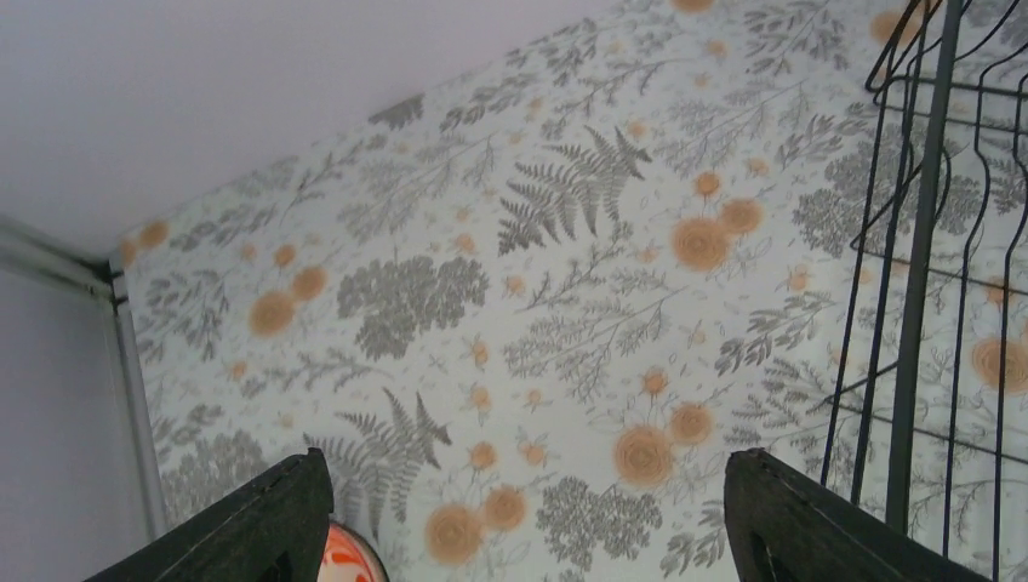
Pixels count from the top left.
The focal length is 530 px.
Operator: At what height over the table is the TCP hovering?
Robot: 0.299 m
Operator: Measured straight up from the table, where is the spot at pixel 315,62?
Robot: 0.082 m
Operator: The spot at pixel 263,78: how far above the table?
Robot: 0.089 m
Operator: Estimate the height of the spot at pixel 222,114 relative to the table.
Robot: 0.074 m
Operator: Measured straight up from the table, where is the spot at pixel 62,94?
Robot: 0.147 m
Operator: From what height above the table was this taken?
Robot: 0.400 m
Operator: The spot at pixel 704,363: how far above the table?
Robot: 0.000 m
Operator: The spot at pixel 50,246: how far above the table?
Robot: 0.035 m
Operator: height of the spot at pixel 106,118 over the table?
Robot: 0.116 m
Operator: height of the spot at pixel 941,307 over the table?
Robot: 0.000 m
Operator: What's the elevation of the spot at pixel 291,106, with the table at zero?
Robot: 0.051 m
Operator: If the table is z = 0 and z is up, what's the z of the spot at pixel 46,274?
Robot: 0.031 m
